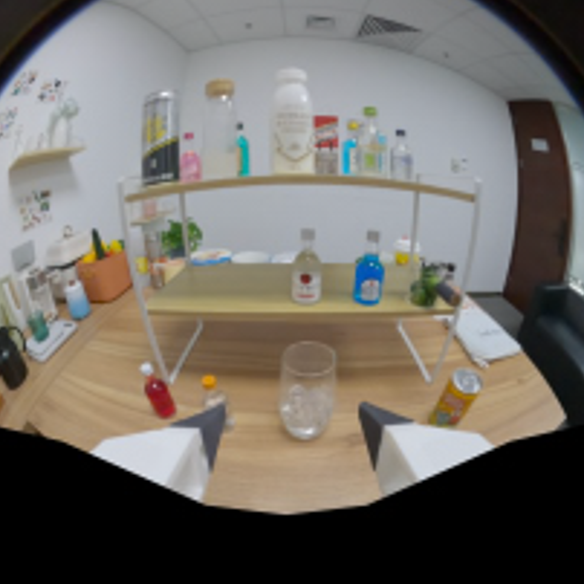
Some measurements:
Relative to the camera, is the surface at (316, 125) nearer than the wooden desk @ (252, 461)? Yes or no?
no
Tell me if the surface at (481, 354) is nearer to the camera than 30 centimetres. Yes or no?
no
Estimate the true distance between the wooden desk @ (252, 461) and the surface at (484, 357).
484 millimetres
